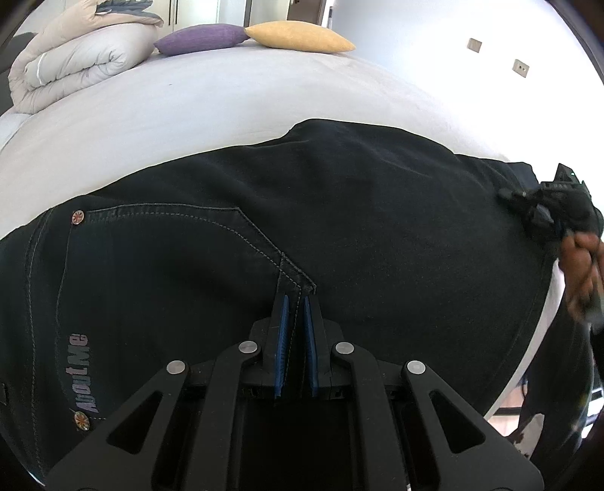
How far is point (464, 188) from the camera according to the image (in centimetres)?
19.1

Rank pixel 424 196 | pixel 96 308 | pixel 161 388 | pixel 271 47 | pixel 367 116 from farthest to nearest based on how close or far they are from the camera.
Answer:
pixel 271 47 > pixel 367 116 > pixel 424 196 > pixel 96 308 > pixel 161 388

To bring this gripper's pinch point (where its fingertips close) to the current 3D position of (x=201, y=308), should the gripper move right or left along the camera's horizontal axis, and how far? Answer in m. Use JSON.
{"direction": "left", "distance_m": 0.048}

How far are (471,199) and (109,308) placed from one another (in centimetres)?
30.2

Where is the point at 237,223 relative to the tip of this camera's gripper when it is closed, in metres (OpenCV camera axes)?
(-0.034, -0.047, 0.009)

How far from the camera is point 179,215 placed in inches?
5.36

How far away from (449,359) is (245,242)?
144 millimetres

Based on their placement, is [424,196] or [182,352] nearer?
[182,352]

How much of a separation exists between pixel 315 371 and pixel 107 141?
13.25 inches

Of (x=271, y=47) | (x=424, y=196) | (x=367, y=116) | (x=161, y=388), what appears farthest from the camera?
(x=271, y=47)

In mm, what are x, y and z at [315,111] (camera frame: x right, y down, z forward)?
(30, -185, 293)

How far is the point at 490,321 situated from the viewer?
12.1cm

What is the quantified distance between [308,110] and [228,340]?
0.300m

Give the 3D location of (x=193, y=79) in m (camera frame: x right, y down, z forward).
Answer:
(-0.200, -0.325, 0.355)

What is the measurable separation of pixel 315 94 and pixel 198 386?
40.3 cm

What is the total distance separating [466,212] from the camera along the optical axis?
175 mm

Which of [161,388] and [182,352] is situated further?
[182,352]

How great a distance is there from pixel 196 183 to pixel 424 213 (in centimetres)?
17.3

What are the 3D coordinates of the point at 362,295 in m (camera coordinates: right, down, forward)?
(0.038, 0.029, 0.128)

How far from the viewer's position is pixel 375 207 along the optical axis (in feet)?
0.525

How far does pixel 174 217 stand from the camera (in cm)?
13.5

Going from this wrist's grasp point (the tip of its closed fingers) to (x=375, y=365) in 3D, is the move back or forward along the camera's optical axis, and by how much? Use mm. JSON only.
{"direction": "back", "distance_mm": 64}

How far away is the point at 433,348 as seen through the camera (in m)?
0.112

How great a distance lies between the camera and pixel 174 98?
0.293 m

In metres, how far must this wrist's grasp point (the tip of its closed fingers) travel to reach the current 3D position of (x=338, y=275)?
0.031

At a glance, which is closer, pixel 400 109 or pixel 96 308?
pixel 96 308

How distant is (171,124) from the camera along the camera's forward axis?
244 mm
